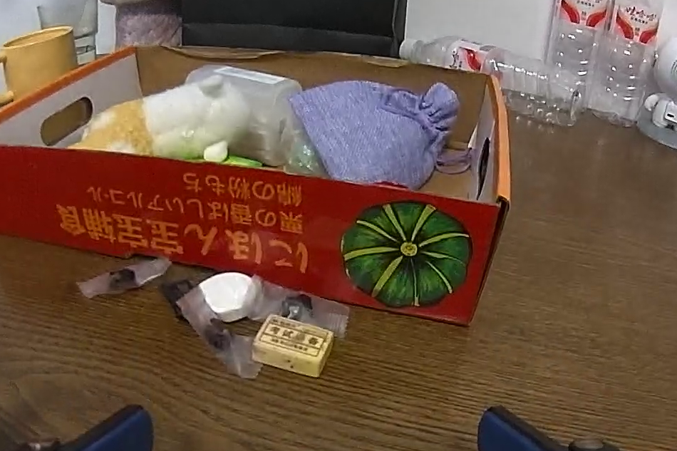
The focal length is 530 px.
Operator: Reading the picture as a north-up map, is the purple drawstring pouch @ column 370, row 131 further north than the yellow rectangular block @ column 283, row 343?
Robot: yes
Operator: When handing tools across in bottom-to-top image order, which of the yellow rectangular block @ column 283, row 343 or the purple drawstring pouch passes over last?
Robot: the purple drawstring pouch
